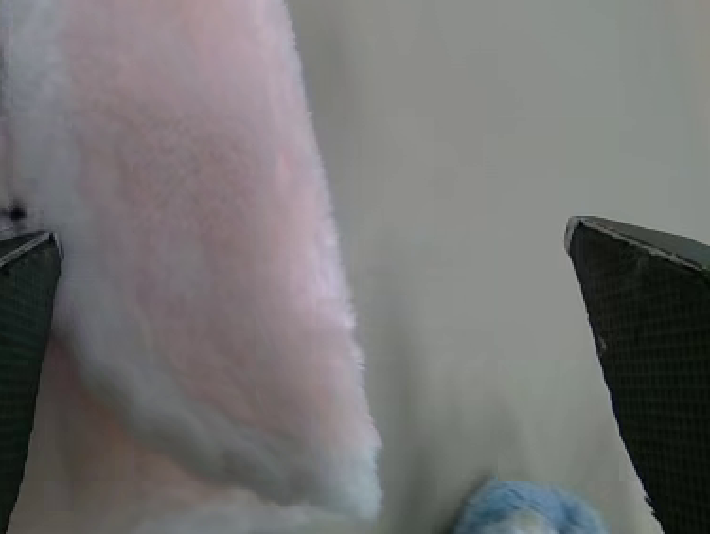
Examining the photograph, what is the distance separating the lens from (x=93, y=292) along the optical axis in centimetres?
9.7

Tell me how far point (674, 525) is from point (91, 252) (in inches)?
2.97

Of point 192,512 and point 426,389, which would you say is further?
point 426,389

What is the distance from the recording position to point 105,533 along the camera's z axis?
0.093 m

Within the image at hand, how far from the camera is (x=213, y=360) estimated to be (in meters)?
0.102

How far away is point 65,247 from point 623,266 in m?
0.070

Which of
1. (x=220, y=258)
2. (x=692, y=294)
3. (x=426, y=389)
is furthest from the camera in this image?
(x=426, y=389)

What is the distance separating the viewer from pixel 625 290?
9.4 centimetres

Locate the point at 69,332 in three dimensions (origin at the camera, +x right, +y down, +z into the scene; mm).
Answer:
(-37, 9, 95)

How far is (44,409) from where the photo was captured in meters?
0.092

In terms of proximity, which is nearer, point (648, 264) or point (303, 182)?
point (648, 264)

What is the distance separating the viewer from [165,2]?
0.105 metres

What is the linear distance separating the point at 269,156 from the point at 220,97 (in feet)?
0.038

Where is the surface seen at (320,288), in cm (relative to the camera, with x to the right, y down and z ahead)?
(-0.5, 0.3, 11.3)

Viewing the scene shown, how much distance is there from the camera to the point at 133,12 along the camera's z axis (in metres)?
0.102

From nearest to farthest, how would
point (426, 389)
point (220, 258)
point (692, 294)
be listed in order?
point (692, 294), point (220, 258), point (426, 389)

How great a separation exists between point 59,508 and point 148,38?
0.211 ft

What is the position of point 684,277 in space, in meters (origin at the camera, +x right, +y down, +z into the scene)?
(0.033, 0.001, 0.082)

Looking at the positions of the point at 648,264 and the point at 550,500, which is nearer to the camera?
the point at 648,264

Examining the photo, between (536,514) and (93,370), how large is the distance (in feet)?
0.388

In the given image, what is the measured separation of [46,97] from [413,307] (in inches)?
4.06

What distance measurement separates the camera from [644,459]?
0.301 ft

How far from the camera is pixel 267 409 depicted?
104mm
